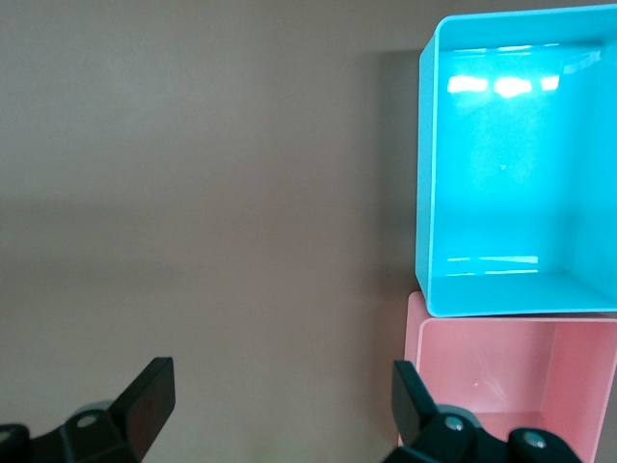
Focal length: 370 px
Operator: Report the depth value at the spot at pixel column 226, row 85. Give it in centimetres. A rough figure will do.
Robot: ~47 centimetres.
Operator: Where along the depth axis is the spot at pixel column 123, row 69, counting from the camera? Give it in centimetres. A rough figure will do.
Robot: ~47 centimetres.
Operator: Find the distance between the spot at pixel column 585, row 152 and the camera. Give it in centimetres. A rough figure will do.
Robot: ~48 centimetres.
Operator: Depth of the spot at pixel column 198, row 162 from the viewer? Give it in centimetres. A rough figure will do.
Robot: ~50 centimetres.
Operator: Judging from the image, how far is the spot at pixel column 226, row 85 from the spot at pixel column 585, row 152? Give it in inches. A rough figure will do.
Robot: ~19 inches.
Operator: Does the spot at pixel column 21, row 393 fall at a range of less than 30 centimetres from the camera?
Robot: No.
